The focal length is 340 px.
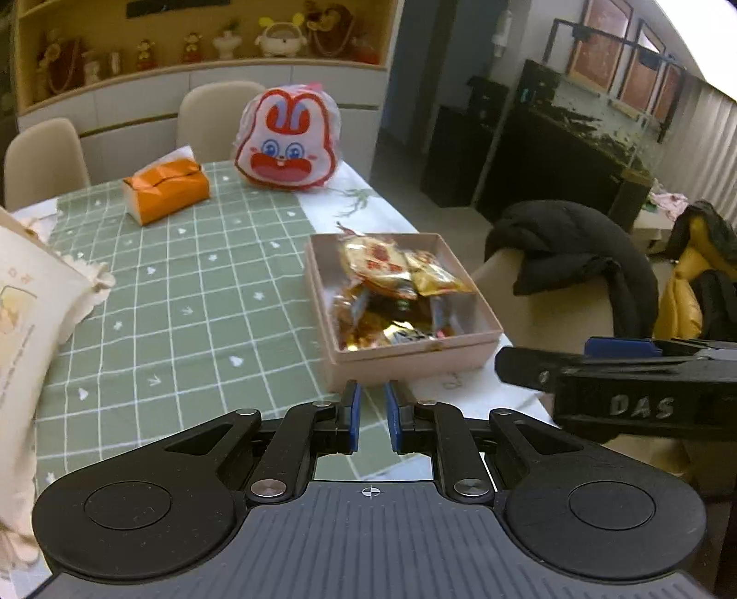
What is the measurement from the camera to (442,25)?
7.620ft

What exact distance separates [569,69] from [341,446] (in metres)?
2.945

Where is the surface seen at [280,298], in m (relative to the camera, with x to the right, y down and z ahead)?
(-0.119, -0.009, 0.448)

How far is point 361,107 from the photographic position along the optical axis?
1396mm

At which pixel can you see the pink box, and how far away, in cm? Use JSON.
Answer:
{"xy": [415, 357], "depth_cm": 35.9}

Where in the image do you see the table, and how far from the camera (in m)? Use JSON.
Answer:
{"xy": [194, 295], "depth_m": 0.423}

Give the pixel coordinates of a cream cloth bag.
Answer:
[28,295]

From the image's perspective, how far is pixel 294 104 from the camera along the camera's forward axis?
1.806 ft

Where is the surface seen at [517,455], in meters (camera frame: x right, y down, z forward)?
(0.035, 0.035, 0.070)

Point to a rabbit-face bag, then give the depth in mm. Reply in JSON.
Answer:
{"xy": [287, 143], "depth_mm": 591}

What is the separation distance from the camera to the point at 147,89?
947 mm

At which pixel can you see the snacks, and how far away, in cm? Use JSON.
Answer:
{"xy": [392, 286], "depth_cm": 38.0}

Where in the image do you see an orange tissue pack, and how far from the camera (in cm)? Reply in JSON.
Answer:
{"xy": [166, 189], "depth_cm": 51.3}

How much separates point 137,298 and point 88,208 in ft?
1.201

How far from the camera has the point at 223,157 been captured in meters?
1.150

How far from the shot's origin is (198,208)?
57.5 centimetres

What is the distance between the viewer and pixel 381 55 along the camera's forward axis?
1253mm

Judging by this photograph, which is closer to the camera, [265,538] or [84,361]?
[265,538]

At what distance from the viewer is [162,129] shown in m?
1.081

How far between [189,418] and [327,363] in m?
0.159

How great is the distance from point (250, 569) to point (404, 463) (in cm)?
30.6

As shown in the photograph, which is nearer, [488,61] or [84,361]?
[84,361]

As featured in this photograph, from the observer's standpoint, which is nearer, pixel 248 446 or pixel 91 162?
pixel 248 446
